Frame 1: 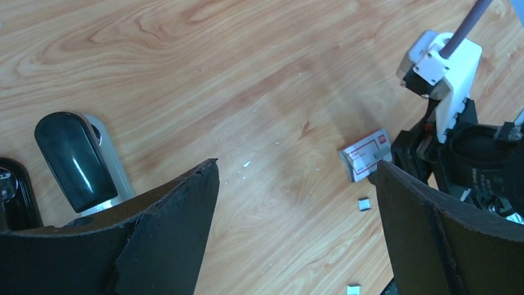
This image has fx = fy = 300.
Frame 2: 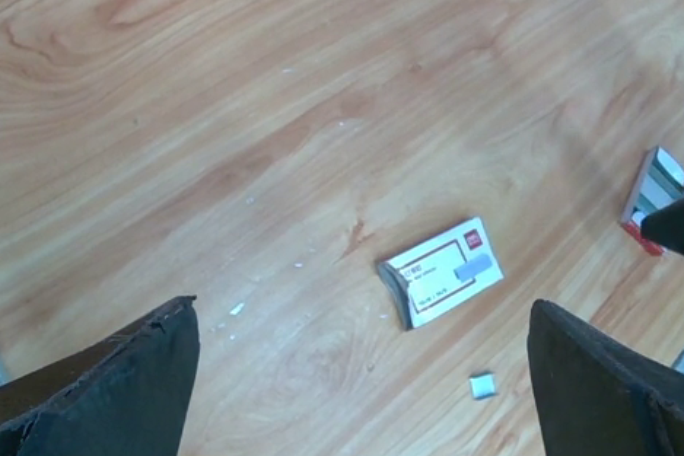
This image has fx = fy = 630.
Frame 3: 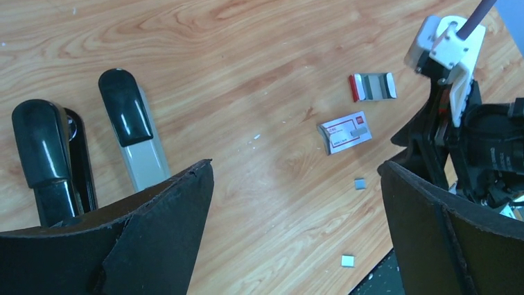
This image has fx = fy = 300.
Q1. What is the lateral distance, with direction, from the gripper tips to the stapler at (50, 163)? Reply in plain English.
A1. The arm's lateral step to align the jaws with the stapler at (50, 163) is 17.9 cm to the left.

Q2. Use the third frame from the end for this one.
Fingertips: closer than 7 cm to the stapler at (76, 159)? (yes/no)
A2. no

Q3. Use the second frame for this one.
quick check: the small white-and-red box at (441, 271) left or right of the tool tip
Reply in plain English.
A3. For alignment with the small white-and-red box at (441, 271), the direction of travel is right.

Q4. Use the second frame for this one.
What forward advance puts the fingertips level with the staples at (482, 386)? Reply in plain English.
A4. Along where the gripper points, the separation between its tips and the staples at (482, 386) is 7.8 cm.

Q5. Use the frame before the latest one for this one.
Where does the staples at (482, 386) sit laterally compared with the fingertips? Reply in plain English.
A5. For the fingers to line up with the staples at (482, 386), the hand should shift 6.6 cm to the right.

